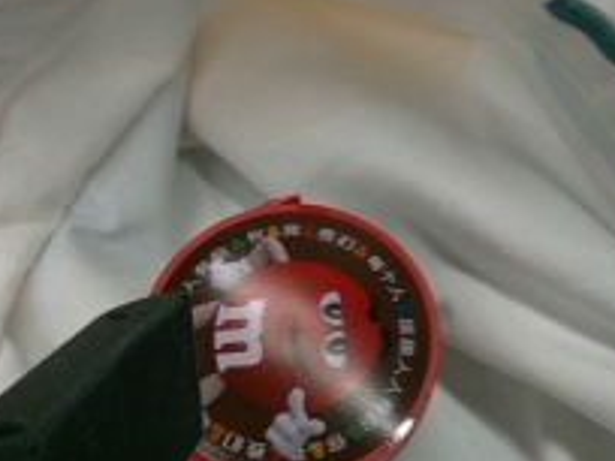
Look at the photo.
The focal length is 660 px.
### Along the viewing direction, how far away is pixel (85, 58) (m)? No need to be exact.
Roughly 0.20 metres

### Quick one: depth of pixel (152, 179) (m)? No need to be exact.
Roughly 0.22 metres

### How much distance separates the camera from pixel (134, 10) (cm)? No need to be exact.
Roughly 19 centimetres

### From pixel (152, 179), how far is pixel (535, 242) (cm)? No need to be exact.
Roughly 12 centimetres

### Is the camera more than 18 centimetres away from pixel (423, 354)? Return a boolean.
False

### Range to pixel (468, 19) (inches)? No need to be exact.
Roughly 7 inches

